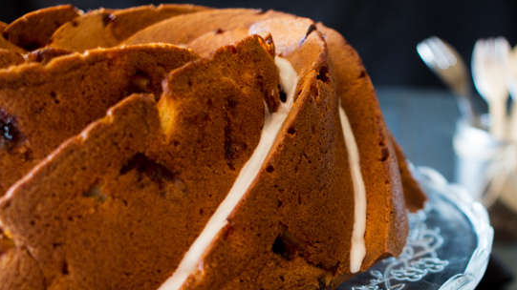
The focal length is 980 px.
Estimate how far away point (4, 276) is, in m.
0.52
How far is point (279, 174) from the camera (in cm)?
53.6
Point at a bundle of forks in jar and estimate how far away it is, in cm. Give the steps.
Location: (508, 121)
Opposite edges: (506, 41), (508, 239)
Size in pixels = sqrt((508 - 506)**2 + (239 - 41)**2) = 198 px
Physical size ~ 17.7 cm
Distance from the camera = focal length * physical size / size in pixels = 980 * 17.7 / 198 = 87.6 cm
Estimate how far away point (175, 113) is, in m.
0.52
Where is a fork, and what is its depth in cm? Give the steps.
Location: (492, 79)
Opposite edges: (488, 38), (499, 138)
Size in pixels = sqrt((499 - 488)**2 + (138 - 38)**2) = 101 px
Physical size ~ 9.1 cm
Distance from the camera = focal length * physical size / size in pixels = 980 * 9.1 / 101 = 88.3 cm
